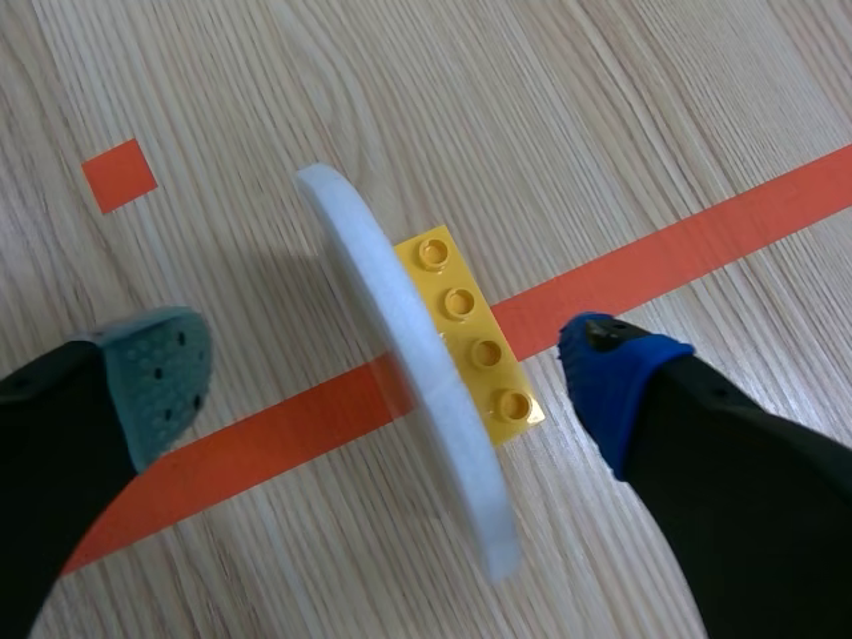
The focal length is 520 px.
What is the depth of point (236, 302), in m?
0.17
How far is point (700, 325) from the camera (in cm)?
17.4
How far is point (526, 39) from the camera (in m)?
0.19
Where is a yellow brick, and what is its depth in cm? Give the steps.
Location: (473, 326)
Endpoints: (420, 235), (521, 433)
Apparent span = √((521 − 420)² + (433 − 235)²) = 222 px
True span ≈ 6.3 cm
Distance from the camera = focal length × true span / apparent span = 520 × 6.3 / 222 = 14.8 cm
